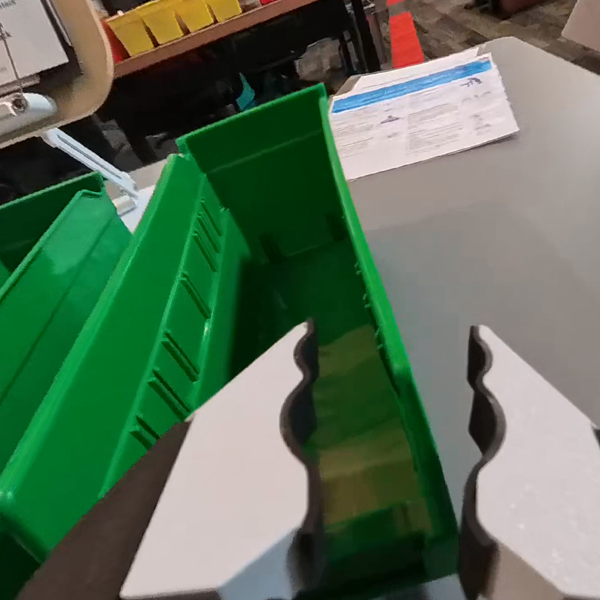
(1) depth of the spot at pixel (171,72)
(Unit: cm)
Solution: 187.8cm from the camera.
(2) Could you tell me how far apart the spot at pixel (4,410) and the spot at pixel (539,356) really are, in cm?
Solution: Just about 23.4cm.
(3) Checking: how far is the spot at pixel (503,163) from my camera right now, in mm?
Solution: Somewhere near 368mm.
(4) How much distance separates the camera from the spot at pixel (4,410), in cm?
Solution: About 21.0cm.
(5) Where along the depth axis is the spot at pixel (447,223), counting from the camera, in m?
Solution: 0.332m from the camera.
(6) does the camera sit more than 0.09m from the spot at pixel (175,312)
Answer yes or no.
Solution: yes
